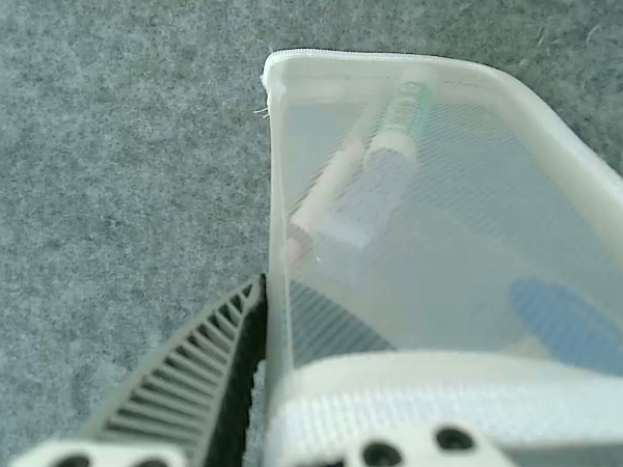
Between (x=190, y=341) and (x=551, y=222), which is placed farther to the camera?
(x=551, y=222)

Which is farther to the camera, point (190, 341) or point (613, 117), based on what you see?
point (613, 117)

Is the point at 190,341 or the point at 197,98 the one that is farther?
the point at 197,98

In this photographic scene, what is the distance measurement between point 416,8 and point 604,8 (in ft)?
0.316

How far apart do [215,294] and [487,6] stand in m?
0.197

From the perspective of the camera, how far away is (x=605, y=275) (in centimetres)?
17.5

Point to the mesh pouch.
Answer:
(444, 255)

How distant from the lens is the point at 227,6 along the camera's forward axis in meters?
0.228

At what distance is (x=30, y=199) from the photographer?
0.741 ft

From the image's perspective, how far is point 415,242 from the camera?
177 mm

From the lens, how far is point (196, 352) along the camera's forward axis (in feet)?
0.282

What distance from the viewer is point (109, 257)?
0.229m

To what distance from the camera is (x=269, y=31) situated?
9.02 inches

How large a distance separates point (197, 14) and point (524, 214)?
0.175m

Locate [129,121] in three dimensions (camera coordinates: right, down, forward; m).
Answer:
(-0.088, -0.054, 0.227)

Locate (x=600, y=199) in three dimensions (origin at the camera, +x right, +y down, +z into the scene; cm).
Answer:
(11.0, -1.3, 18.0)

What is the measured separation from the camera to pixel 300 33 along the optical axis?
230mm

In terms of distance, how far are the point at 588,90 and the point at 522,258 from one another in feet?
0.391
